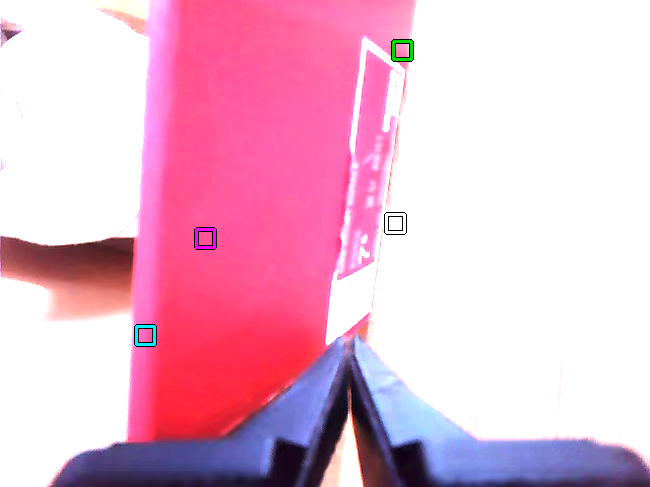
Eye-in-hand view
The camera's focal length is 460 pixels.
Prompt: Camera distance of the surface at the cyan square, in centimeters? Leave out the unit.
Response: 7

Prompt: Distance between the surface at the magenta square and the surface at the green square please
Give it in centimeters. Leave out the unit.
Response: 11

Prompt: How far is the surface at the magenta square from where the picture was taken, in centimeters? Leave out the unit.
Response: 7

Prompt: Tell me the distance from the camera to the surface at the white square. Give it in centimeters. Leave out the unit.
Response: 17

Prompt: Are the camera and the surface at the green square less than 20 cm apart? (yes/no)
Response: yes

